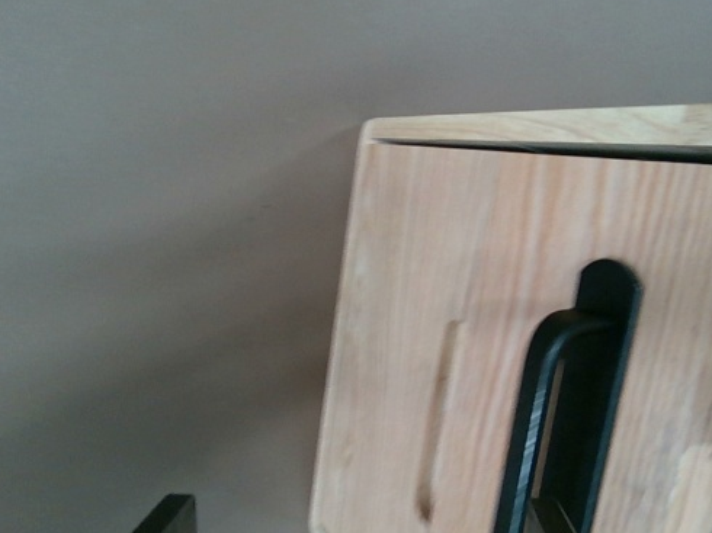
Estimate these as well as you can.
How far is the point at (199, 504) from me, looking through this camera? In centimeters, please. Return JSON. -> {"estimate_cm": 42.3}
Depth estimate for the point at (382, 90), please. In centimeters, please. Return JSON. -> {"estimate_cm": 42.0}
Camera distance of the point at (153, 118)? In centimeters, please. Return JSON. -> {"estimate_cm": 35.8}
What distance is there between the point at (112, 32) and the point at (321, 523)? In centimeters, please. Return JSON. -> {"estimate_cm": 37.5}
What's the z-distance of the point at (321, 523) from the camera? In centimeters, please. Return JSON. -> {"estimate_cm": 44.7}
